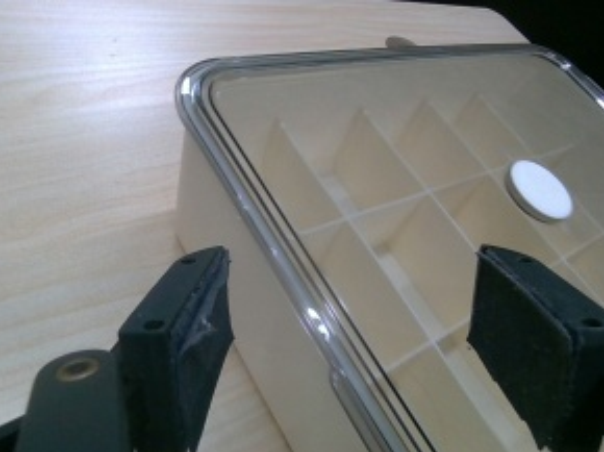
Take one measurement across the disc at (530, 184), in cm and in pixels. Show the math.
Physical size: about 3.6 cm
Edges: (511, 165), (566, 219)
Size in the image = sqrt((566 - 511)^2 + (219 - 165)^2) = 77 px
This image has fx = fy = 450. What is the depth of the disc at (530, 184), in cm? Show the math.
Depth = focal length * physical size / size in the image = 450 * 3.6 / 77 = 21.0 cm
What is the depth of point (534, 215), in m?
0.21
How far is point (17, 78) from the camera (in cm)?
24.1
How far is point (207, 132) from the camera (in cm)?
15.8
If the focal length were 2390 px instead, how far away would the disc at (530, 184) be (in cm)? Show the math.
Depth = focal length * physical size / size in the image = 2390 * 3.6 / 77 = 111.7 cm
